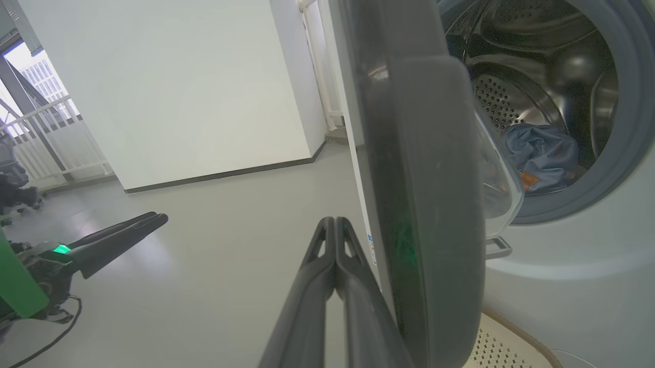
**Question:** The spot at (601, 167) — depth?
**Answer:** roughly 254 millimetres

**Question:** distance from camera to the spot at (534, 215)?
**Answer:** roughly 339 millimetres

**Question:** Less than 650 millimetres between the lens and the spot at (557, 272)? Answer yes or no.
**Answer:** yes

**Question:** What's the range from the camera to the spot at (487, 349)?
**Answer:** roughly 461 millimetres

**Question:** Need the farther of the spot at (577, 270) and the spot at (524, 231) from the camera.
**Answer:** the spot at (524, 231)

**Question:** Distance of the spot at (565, 223) from the lens?
**Answer:** roughly 310 millimetres

**Question:** Tell me how far it is between the spot at (557, 272) and the spot at (577, 270).
**Answer:** roughly 25 millimetres

